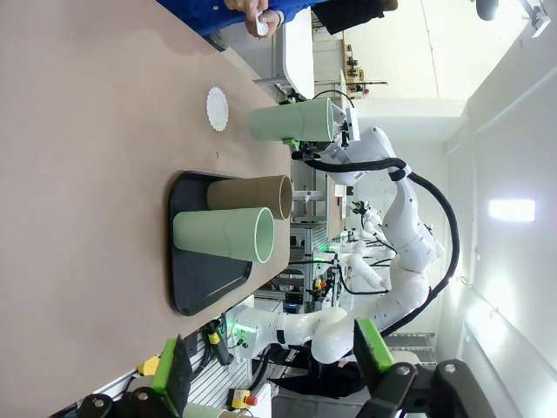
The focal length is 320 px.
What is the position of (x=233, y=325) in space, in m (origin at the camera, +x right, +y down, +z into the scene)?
(-0.161, 0.406, 1.093)

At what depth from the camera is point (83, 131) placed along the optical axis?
315 mm

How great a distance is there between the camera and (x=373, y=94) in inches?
153.92

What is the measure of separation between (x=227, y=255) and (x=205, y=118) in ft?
0.901

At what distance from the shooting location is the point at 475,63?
3.279 meters

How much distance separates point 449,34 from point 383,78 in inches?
47.14

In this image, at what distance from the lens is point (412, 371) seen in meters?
0.091

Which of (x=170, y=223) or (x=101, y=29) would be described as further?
(x=170, y=223)

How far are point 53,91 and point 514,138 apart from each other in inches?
137.69

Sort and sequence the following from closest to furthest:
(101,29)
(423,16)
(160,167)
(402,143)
1. (101,29)
2. (160,167)
3. (423,16)
4. (402,143)

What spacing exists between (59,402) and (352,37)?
4679 mm

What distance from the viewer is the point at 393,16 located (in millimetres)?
3586

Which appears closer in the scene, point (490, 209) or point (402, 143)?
point (490, 209)

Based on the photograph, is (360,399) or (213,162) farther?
(360,399)

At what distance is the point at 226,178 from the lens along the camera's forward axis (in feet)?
2.157

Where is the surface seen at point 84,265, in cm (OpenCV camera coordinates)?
(-23.7, 6.4, 33.4)

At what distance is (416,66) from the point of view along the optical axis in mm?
3626

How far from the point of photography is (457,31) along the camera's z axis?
3286mm

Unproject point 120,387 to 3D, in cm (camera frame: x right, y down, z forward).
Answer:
(-34.3, 38.0, 55.5)

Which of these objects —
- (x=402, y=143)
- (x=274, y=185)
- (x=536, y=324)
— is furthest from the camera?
(x=402, y=143)

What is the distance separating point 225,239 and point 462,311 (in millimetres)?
4317

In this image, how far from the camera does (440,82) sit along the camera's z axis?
3532 mm

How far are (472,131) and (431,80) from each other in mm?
878
